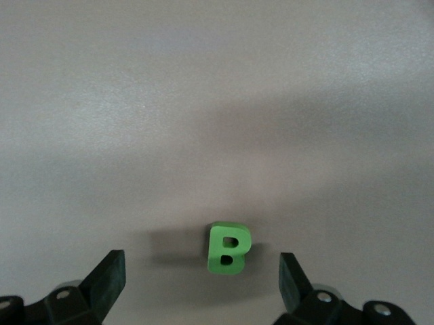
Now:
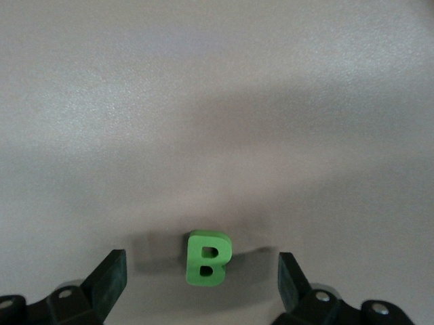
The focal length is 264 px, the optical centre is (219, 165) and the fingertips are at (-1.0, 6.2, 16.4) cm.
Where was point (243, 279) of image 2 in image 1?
[260, 269]
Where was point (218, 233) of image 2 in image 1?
[238, 225]
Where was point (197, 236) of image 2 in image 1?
[219, 227]
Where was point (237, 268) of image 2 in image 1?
[254, 258]
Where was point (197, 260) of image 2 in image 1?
[218, 249]
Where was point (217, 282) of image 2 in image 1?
[237, 270]
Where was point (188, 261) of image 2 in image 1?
[210, 251]
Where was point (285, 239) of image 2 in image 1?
[297, 236]
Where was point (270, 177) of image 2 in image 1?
[283, 178]
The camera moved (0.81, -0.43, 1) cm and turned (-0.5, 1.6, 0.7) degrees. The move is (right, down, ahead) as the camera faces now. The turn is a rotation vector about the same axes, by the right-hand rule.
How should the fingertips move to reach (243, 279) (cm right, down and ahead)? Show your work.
In image 1: (260, 269)
Lens distortion: small
Corrected for the turn = (260, 269) rotated by (0.5, -1.6, -0.7) degrees = (254, 265)
Shift in y = 265 - 279 = -14 px
Pixels from centre = 265 - 165 = 100 px
Depth = (focal length * move down - pixels from centre * move ahead) / shift = (264 * (-0.43) - 100 * 1) / (-14) = (-113.52 - 100) / (-14) = -213.52 / (-14) = 15.3 cm
Right of the camera = (x - centre x) * depth / focal length = (243 - 219) * 15.3 / 264 = 1.4 cm
Down from the camera = (y - centre y) * depth / focal length = (279 - 165) * 15.3 / 264 = 6.6 cm
From the fingertips = (right, down, depth) - fingertips = (1.4, 6.6, 15.3) - (-1.0, 6.2, 16.4) = (2.4, 0.4, -1.1) cm
Would closing now pinch that exact spot? maybe
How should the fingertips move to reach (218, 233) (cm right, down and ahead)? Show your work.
In image 1: (238, 225)
Lens distortion: small
Corrected for the turn = (238, 225) rotated by (0.5, -1.6, -0.7) degrees = (231, 222)
Shift in x = 231 - 218 = 13 px
Pixels from centre = 231 - 219 = 12 px
Depth = (focal length * move right - pixels from centre * move ahead) / shift = (264 * 0.81 - 12 * 1) / 13 = (213.84 - 12) / 13 = 201.84 / 13 = 15.5 cm
Right of the camera = (x - centre x) * depth / focal length = (218 - 219) * 15.5 / 264 = -0.1 cm
Down from the camera = (y - centre y) * depth / focal length = (233 - 165) * 15.5 / 264 = 4.0 cm
From the fingertips = (right, down, depth) - fingertips = (-0.1, 4.0, 15.5) - (-1.0, 6.2, 16.4) = (0.9, -2.2, -0.9) cm
Would closing now pinch that exact spot? no
